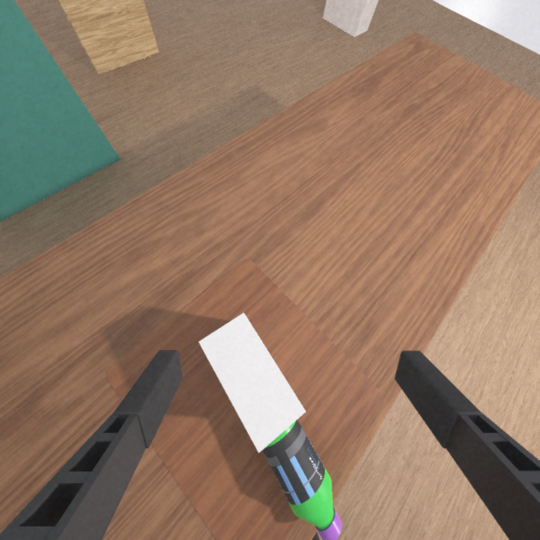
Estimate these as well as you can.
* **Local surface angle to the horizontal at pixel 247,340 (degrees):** 0
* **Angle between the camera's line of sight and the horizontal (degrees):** 68
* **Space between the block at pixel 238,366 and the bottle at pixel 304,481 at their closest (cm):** 0.5
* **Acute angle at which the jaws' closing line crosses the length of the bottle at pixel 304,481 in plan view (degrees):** 58
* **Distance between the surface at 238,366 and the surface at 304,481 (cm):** 16.0
